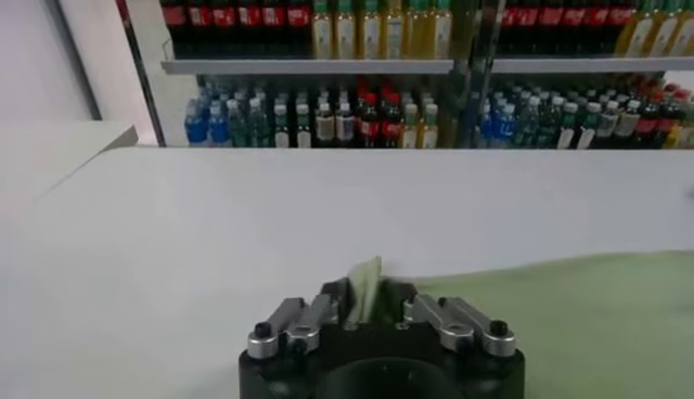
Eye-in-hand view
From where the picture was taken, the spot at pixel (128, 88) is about 71 in away.
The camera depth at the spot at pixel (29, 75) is 65 in.
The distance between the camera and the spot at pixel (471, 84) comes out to 42 in.
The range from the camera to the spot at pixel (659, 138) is 48 in.
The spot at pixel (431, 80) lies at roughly 47 in from the camera.
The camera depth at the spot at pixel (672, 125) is 46 in.
